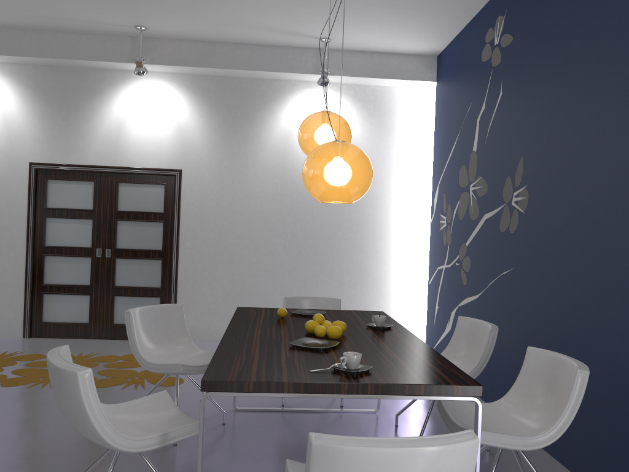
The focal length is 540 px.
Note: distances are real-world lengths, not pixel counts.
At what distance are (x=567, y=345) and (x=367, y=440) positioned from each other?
233 centimetres

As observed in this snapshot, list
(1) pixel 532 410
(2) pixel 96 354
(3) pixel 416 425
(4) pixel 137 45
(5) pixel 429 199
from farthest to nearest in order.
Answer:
(5) pixel 429 199
(4) pixel 137 45
(2) pixel 96 354
(3) pixel 416 425
(1) pixel 532 410

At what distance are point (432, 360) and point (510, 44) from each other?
294 cm

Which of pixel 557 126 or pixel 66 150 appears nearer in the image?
pixel 557 126

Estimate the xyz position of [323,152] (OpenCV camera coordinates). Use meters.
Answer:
(0.04, -0.40, 2.63)

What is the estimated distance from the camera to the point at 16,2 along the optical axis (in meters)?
5.31

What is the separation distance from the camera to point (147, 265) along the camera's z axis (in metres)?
6.52

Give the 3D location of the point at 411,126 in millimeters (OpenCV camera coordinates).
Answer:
(1198, -1349, 6702)

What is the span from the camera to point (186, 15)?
18.0 feet

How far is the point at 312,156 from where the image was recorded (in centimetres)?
266

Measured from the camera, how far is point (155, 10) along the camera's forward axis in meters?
5.37

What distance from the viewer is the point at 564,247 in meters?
3.44

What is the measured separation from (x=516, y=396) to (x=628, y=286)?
31.7 inches

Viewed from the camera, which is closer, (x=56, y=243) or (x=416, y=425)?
(x=416, y=425)

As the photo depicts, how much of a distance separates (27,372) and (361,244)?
3.79 m

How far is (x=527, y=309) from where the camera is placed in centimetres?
389

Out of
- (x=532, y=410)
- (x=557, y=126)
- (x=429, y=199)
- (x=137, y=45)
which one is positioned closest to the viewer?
(x=532, y=410)

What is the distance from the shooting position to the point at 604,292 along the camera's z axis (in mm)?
3006

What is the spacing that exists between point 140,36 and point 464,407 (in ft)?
16.5

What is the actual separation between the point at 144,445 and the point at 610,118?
2.89m

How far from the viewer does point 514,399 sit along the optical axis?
114 inches

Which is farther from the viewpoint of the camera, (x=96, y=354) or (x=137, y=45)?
(x=137, y=45)

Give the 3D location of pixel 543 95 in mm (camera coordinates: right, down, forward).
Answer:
(1593, -977, 3792)
